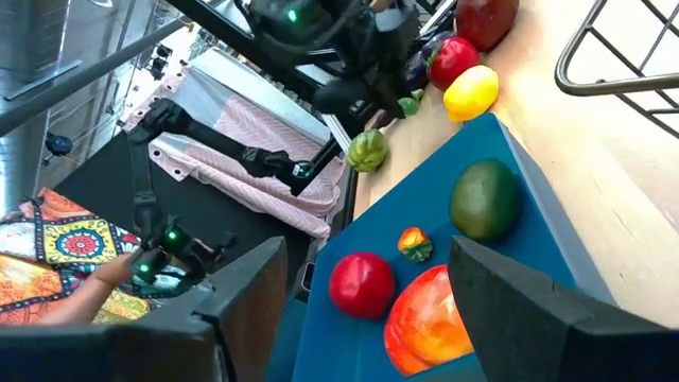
Input: Would you mind estimating how wide the red tomato at pixel (362, 277) is? No need to be exact. Reply in plain English.
Output: Around 6 cm, I'd say.
